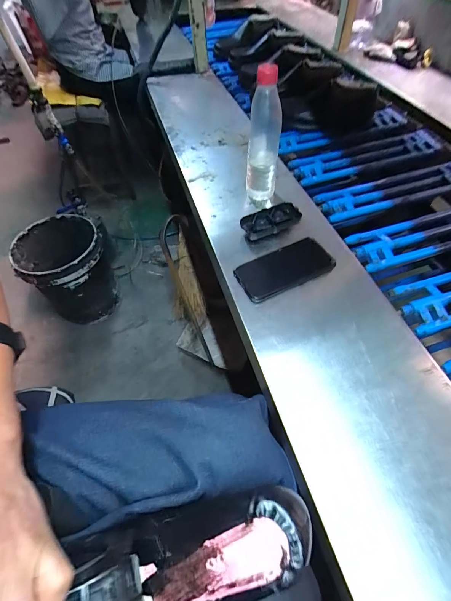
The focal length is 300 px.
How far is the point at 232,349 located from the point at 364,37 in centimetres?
146.9

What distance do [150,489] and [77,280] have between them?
0.965 metres

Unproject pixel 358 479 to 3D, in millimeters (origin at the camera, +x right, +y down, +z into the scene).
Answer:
(153, 206, 348)

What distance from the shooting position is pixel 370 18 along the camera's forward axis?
1261 millimetres

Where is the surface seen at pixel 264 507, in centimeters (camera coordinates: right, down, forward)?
(3.2, 16.6, 24.3)

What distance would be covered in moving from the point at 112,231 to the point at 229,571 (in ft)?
5.400

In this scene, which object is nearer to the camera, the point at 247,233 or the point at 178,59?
the point at 247,233

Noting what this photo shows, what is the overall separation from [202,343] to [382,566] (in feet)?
3.184

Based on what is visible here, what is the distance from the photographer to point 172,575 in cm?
24.2

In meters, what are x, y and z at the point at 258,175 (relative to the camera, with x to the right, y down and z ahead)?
(0.065, -0.248, 0.599)

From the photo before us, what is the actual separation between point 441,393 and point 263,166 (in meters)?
0.480

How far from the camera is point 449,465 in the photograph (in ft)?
1.148

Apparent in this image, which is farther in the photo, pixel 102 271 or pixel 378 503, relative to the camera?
pixel 102 271

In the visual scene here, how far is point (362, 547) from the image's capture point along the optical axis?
1.042 feet

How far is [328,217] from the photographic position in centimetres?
65.9

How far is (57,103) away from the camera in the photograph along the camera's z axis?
1.466 metres

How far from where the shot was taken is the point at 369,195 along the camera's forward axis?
0.710 metres

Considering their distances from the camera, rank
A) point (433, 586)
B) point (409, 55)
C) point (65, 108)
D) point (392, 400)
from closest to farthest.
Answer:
point (433, 586)
point (392, 400)
point (409, 55)
point (65, 108)

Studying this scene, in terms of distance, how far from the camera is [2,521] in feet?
0.629

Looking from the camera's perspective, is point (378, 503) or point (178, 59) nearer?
point (378, 503)

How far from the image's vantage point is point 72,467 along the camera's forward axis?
307 mm

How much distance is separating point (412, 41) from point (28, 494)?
1.605m

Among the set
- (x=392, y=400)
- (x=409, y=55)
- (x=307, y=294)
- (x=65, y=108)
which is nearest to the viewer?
(x=392, y=400)
